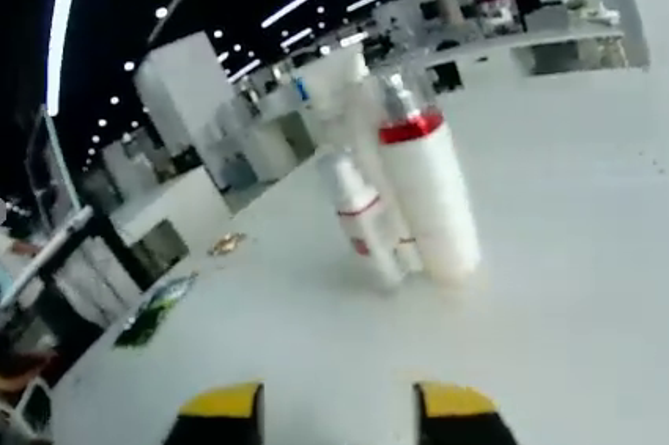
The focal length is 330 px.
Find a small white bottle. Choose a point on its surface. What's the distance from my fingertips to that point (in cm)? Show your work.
Where the fingertips would meet: at (367, 373), depth ≈ 12.8 cm
Small white bottle: at (365, 225), depth ≈ 22.7 cm
Forward = object depth - fingertip depth = 22.7 - 12.8 = 9.9 cm
Right of the fingertips ≈ 0.6 cm
Down from the fingertips ≈ -6.5 cm
Distance = √(forward² + right² + down²) = √(9.9² + 0.6² + (-6.5)²) = 11.9 cm
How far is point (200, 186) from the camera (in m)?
1.914
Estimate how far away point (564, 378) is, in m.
0.136
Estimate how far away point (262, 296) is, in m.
0.342
